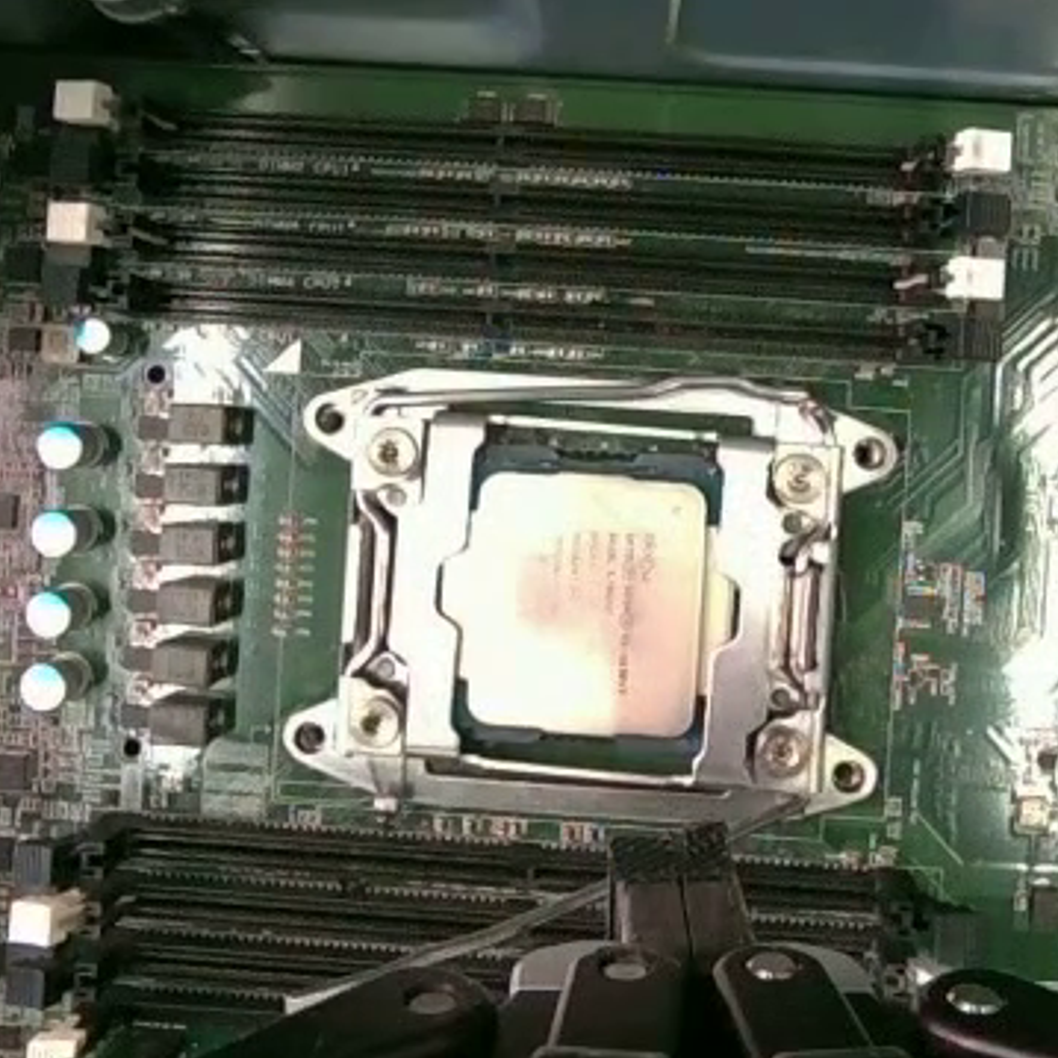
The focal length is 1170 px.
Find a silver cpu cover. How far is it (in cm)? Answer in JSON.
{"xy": [587, 599], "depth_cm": 19.5}
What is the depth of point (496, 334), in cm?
20.4
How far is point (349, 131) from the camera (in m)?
0.204
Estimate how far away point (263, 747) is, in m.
0.204
